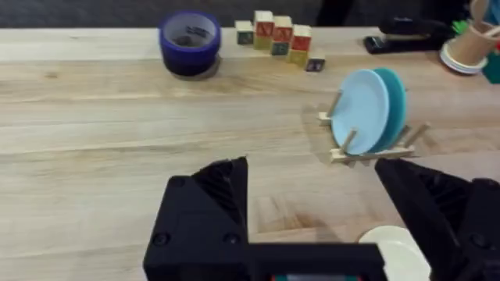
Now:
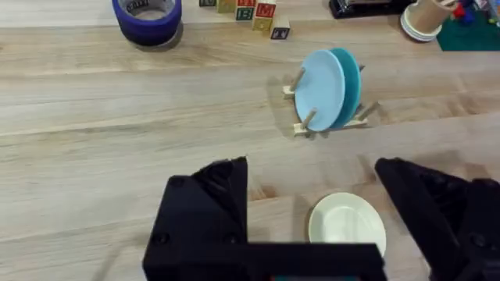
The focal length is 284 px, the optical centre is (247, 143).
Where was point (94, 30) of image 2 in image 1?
[139, 62]
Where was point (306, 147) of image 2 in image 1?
[346, 175]
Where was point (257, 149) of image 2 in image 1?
[291, 175]
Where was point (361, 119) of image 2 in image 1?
[406, 146]
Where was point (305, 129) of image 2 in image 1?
[344, 155]
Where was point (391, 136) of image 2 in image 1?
[444, 167]
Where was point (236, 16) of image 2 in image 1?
[272, 51]
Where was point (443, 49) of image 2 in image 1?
[491, 82]
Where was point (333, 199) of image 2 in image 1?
[379, 233]
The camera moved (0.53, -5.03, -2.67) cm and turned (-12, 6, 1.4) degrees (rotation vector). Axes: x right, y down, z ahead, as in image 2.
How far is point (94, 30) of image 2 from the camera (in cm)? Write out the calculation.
In image 1: (139, 62)
Lens distortion: small
Without the rotation = (139, 62) rotated by (12, -6, -1.4) degrees = (88, -10)
Parallax in y = -10 - 30 = -40 px
Pixels from centre = -10 - 143 = -153 px
Depth = (focal length × move down - pixels from centre × move ahead) / parallax = (284 × (-5.03) - (-153) × (-2.67)) / (-40) = (-1428.52 - 408.51) / (-40) = -1837.03 / (-40) = 45.9 cm
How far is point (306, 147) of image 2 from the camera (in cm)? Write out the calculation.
In image 1: (346, 175)
Lens distortion: small
Without the rotation = (346, 175) rotated by (12, -6, -1.4) degrees = (314, 113)
Parallax in y = 113 - 147 = -34 px
Pixels from centre = 113 - 143 = -30 px
Depth = (focal length × move down - pixels from centre × move ahead) / parallax = (284 × (-5.03) - (-30) × (-2.67)) / (-34) = (-1428.52 - 80.1) / (-34) = -1508.62 / (-34) = 44.4 cm
